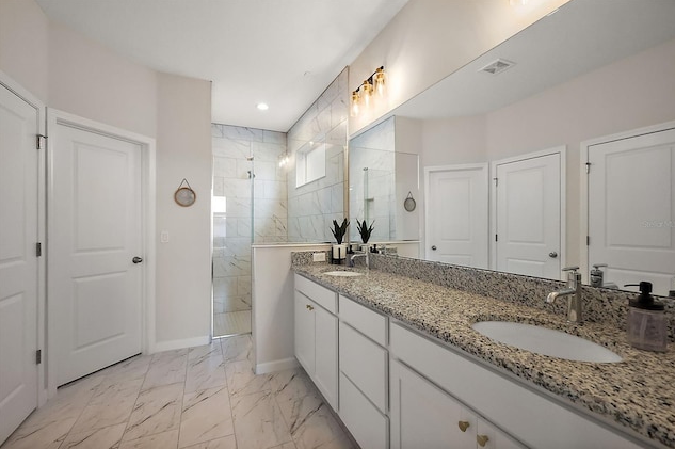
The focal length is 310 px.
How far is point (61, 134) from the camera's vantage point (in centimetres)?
226

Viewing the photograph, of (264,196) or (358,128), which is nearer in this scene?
(358,128)

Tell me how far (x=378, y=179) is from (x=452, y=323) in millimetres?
1566

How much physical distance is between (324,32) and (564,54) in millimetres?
1776

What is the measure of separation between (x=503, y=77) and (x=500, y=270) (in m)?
0.88

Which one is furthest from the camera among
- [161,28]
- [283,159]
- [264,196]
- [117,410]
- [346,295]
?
[283,159]

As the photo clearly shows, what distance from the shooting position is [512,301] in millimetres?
1286

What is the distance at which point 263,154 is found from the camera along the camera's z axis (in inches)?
180

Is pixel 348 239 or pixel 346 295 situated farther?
pixel 348 239

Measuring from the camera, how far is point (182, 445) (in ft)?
5.35

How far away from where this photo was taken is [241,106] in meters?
3.75

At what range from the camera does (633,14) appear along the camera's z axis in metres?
0.96

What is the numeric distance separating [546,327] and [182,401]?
2176mm

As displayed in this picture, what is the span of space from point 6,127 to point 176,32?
1.31 metres

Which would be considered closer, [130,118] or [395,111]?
[395,111]

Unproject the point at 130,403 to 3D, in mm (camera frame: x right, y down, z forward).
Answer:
(-1358, 1177, 2028)

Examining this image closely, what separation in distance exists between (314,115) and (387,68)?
147 cm

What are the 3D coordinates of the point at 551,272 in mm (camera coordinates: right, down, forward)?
(812, 182, 1158)

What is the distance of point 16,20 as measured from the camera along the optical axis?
183 centimetres

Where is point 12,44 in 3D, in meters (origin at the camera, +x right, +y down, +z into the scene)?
(-1.87, -1.04, 1.78)

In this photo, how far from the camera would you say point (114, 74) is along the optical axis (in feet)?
8.55

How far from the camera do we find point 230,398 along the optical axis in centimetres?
208

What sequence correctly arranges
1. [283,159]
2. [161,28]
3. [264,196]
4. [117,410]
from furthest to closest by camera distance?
[283,159]
[264,196]
[161,28]
[117,410]
